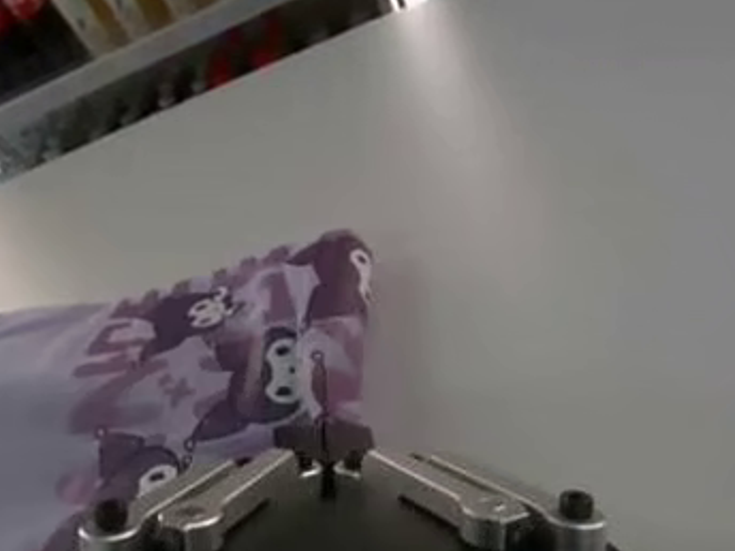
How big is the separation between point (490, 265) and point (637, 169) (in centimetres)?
7.1

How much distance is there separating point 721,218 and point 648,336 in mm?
58

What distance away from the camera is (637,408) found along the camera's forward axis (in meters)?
0.208

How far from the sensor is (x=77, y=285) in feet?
1.297

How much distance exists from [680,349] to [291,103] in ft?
1.003

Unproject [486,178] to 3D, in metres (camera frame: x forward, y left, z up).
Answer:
(0.322, -0.052, 0.043)

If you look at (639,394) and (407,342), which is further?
(407,342)

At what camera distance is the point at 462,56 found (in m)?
0.414

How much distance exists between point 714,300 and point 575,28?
21.3cm

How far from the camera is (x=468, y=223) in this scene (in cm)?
30.3

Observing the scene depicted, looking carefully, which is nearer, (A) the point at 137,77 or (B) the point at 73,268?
(B) the point at 73,268

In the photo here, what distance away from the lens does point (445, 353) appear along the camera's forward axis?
25.1 centimetres

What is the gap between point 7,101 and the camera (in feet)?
3.483

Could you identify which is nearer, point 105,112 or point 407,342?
point 407,342

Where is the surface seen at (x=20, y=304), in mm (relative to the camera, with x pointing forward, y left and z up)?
(407, 208, -17)

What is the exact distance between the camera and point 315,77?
1.539ft

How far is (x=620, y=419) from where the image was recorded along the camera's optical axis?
0.681ft

